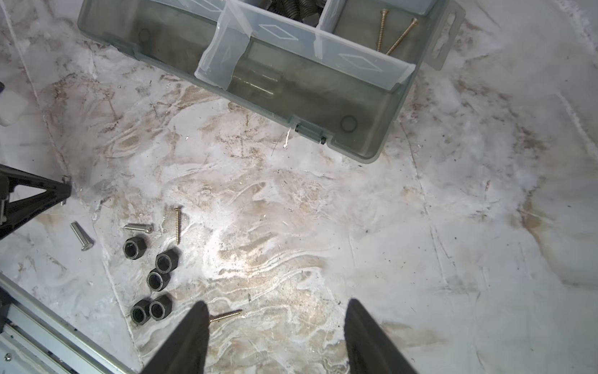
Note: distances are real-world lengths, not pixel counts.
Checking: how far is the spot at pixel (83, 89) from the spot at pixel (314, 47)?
278mm
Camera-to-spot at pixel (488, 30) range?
212mm
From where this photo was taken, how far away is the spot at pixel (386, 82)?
205mm
